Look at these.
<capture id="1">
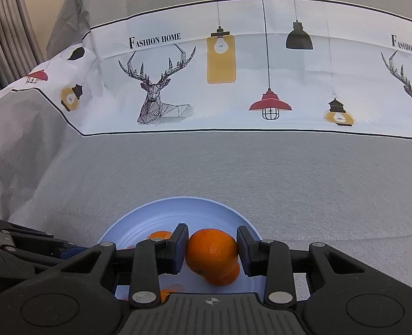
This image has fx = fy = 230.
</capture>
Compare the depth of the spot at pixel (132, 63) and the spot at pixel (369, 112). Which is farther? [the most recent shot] spot at pixel (132, 63)
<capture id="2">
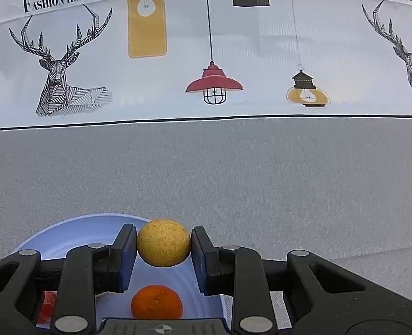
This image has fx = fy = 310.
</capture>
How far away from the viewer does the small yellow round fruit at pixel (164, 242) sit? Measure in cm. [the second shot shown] 13.0
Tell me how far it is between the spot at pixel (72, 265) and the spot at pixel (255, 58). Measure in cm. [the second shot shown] 43.6
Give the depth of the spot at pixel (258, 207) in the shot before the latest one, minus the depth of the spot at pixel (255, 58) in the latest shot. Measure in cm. -17.4
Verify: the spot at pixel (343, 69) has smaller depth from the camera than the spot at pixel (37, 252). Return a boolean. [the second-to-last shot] False
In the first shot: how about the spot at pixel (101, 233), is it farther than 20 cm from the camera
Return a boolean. True
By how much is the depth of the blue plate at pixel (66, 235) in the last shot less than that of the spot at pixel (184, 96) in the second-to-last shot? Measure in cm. 22.1
